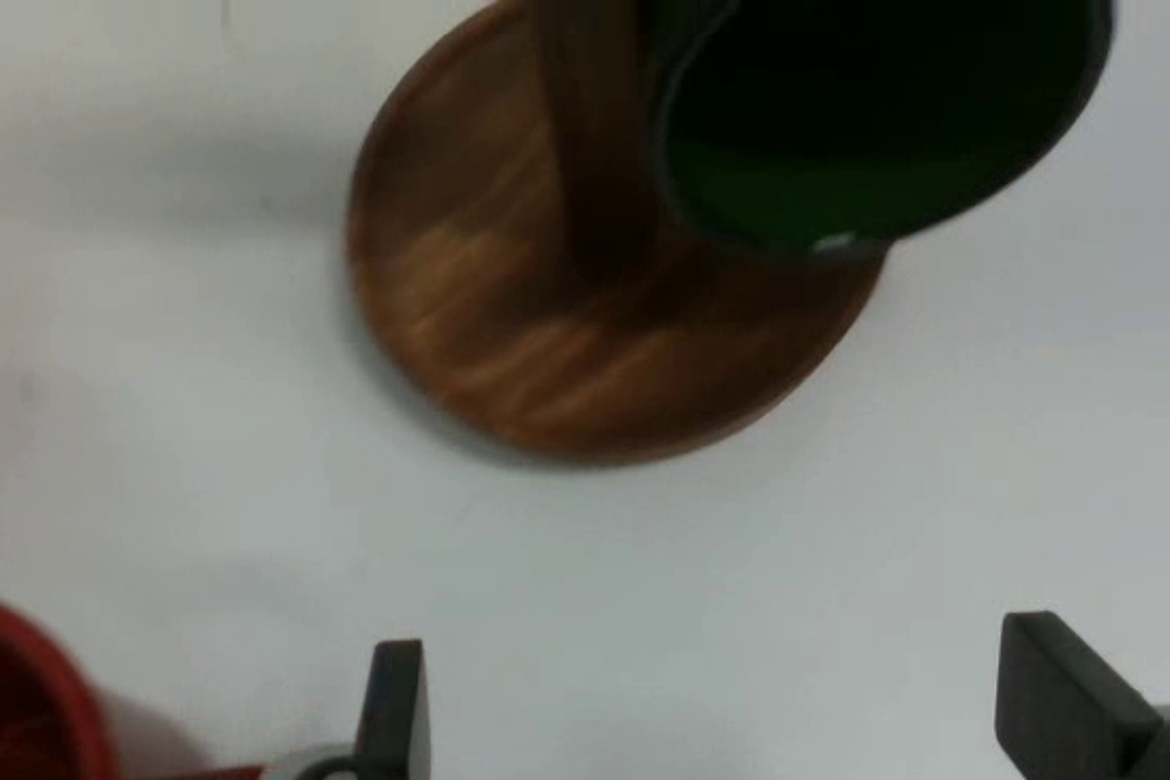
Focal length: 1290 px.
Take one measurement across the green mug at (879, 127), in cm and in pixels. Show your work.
Actual size ≈ 8.7 cm
Edges: (650, 127), (1068, 127)
Apparent size = 1068 - 650 = 418 px
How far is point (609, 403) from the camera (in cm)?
34.2
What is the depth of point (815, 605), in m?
0.322
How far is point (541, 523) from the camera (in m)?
0.337
